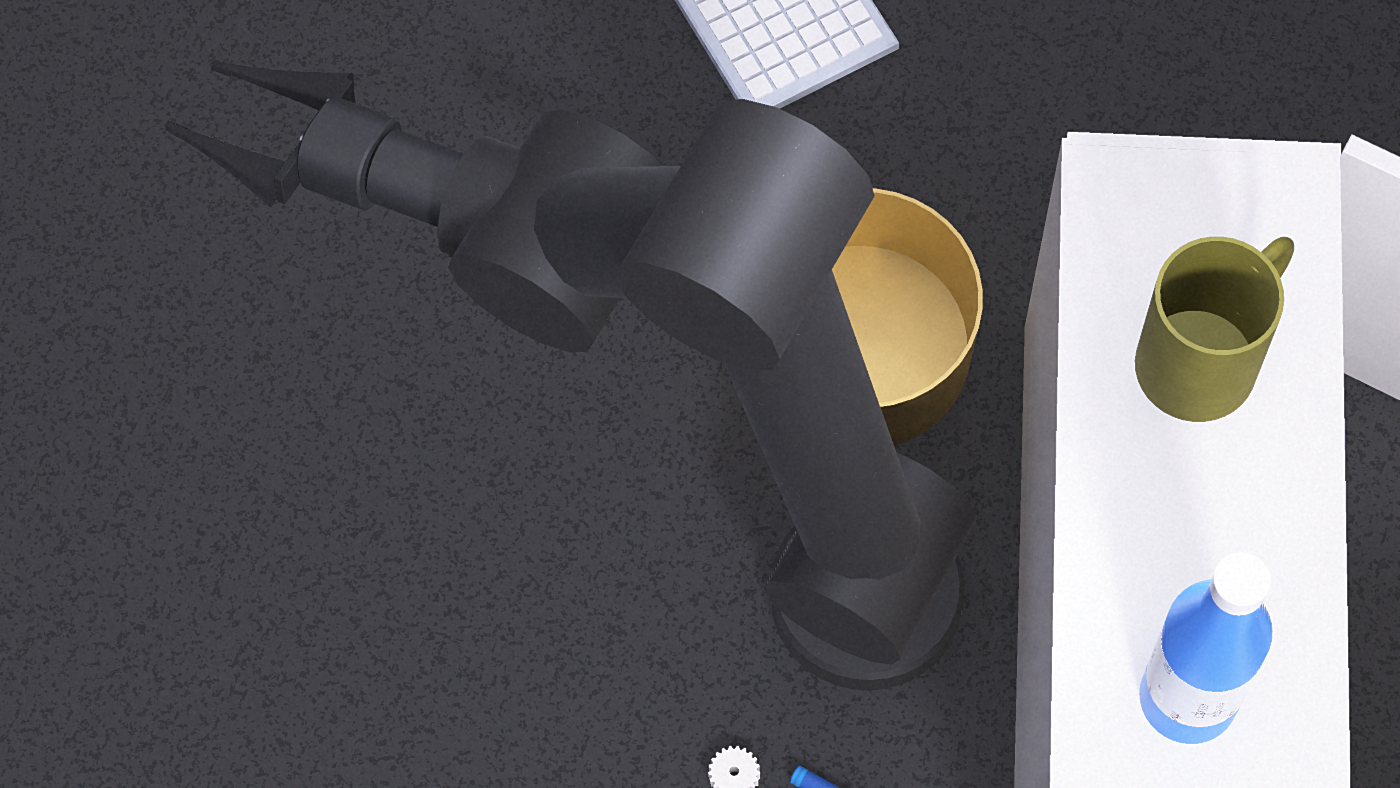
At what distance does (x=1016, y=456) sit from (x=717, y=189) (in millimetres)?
629

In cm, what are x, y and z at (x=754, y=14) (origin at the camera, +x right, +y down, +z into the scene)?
(4.2, -29.1, 243.7)

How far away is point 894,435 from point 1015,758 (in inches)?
9.83

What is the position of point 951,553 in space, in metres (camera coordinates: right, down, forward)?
(0.172, 0.109, 2.173)

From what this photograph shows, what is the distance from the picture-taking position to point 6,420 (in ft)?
7.701

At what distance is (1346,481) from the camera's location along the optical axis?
2.309 metres

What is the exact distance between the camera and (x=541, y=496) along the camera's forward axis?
231.8 centimetres

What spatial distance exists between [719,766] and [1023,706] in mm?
219

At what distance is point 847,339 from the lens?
1889mm

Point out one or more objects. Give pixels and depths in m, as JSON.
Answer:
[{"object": "bottle", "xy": [1208, 652], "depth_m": 1.766}]

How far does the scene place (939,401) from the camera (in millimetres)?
2285

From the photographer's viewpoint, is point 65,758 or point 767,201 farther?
point 65,758

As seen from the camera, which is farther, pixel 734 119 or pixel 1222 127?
pixel 1222 127

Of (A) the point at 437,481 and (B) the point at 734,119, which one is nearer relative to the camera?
(B) the point at 734,119

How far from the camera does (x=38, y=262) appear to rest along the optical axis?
2.393 metres

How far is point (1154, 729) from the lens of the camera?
1.915 metres

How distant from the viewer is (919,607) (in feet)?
7.070

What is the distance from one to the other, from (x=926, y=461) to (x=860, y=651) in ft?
0.620
